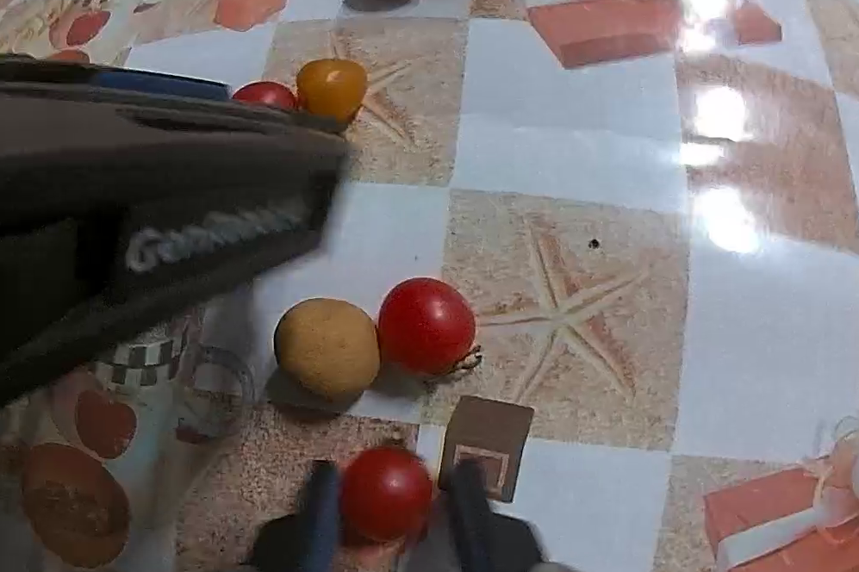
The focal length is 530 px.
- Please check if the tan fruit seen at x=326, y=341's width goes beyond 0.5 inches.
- yes
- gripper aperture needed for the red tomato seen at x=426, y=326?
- 2.2 centimeters
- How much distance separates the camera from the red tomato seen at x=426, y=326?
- 11.7 centimeters
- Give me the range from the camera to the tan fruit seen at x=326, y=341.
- 11.9 centimeters
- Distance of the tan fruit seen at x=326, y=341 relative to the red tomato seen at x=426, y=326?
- 2.3 centimeters
